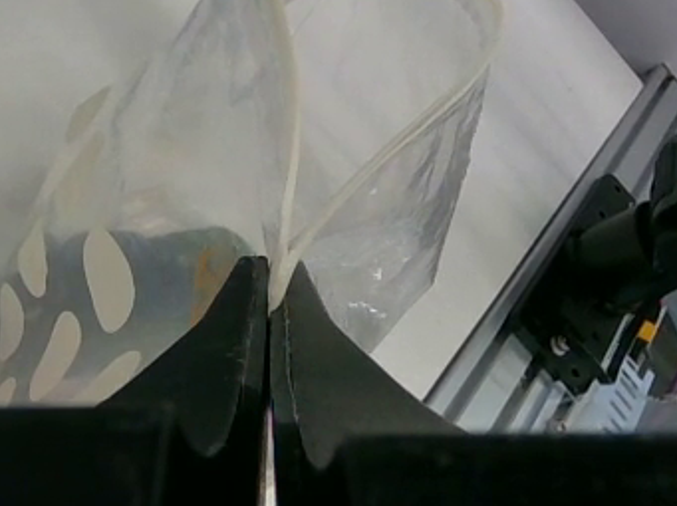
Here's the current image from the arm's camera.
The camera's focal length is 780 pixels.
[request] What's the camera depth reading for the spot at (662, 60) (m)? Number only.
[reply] 0.781
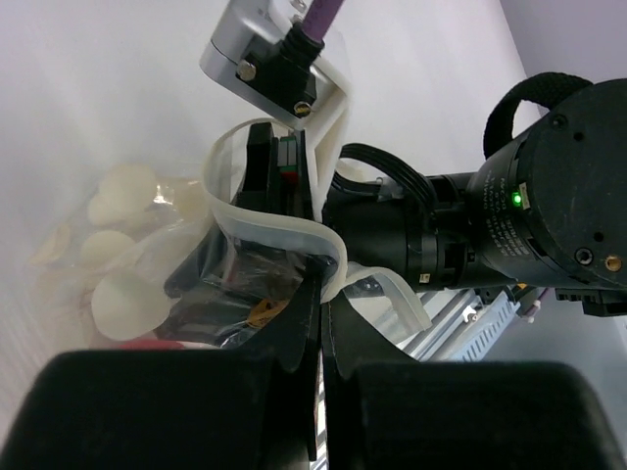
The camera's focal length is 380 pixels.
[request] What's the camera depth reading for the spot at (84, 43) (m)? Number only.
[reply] 0.257
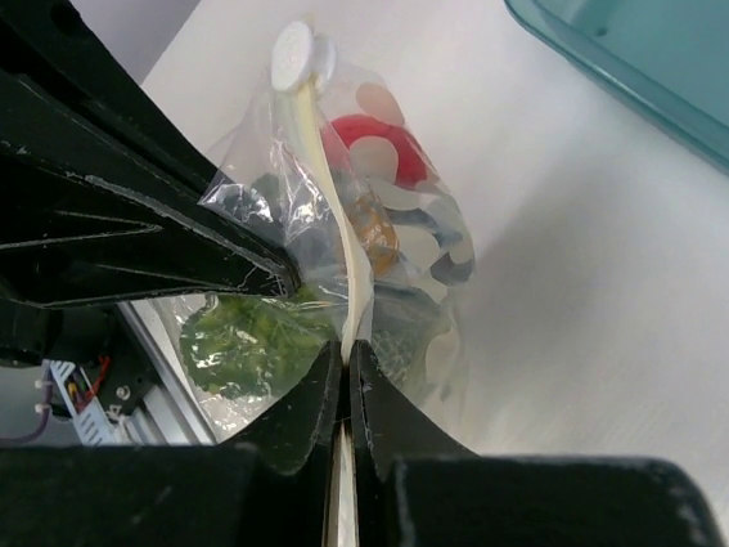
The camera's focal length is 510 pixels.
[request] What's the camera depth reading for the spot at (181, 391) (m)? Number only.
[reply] 0.470
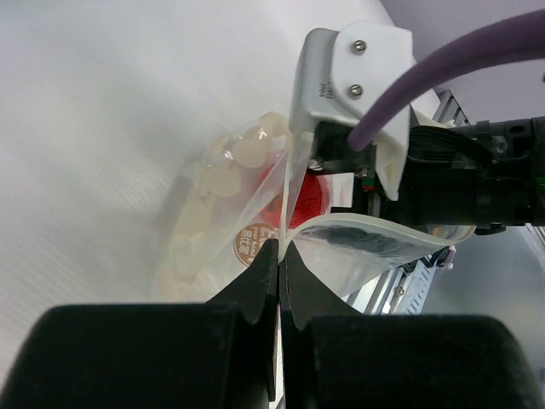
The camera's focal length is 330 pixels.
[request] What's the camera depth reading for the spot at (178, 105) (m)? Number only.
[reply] 0.303
